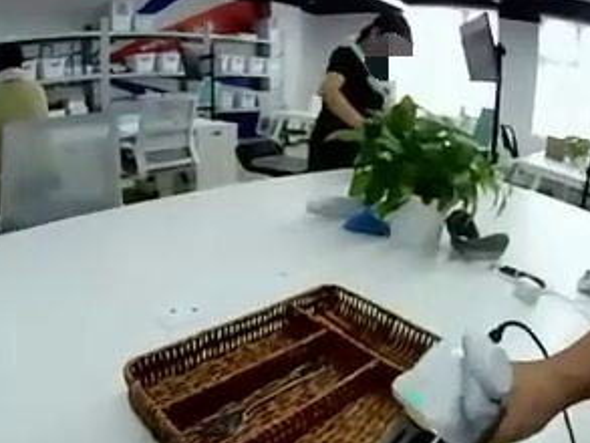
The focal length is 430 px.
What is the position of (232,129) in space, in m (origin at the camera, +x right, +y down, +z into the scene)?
(-0.480, -0.739, 3.310)

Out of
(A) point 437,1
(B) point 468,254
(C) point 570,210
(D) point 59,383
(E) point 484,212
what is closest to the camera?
(D) point 59,383

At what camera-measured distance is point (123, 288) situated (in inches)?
26.43

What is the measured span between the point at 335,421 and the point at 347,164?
1500 mm

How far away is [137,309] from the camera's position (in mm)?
617

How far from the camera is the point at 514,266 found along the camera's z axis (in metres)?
0.931

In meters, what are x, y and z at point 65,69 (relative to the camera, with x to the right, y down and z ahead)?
(-2.540, -1.858, 4.143)

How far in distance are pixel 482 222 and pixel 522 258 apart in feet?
0.916

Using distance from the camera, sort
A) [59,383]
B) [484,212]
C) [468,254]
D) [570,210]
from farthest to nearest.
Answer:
[570,210], [484,212], [468,254], [59,383]

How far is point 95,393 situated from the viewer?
0.426m

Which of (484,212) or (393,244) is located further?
(484,212)

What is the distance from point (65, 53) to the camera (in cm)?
410.3

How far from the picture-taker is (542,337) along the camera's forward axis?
0.637m

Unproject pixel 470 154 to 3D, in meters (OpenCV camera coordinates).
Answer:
(0.368, -0.147, 0.824)

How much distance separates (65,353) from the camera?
0.486 metres

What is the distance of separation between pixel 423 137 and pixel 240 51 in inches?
208.06

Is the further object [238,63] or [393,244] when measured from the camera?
[238,63]

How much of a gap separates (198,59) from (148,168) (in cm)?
242.1

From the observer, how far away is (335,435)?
0.408 m

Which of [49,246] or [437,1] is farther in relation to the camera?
[437,1]

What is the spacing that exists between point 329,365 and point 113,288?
39.2cm

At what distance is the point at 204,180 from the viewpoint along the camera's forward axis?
3.208 metres

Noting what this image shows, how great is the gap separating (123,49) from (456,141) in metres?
4.799
